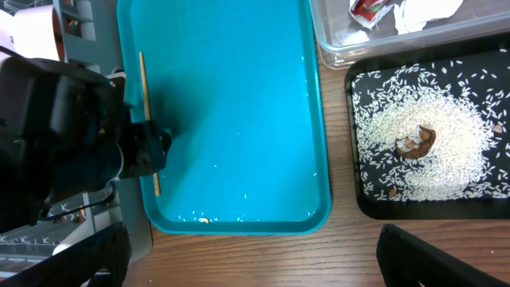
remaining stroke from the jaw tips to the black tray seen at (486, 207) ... 6.5in
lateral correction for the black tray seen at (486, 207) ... right
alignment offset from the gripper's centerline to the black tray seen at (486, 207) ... 10.5in to the right, 4.6in down
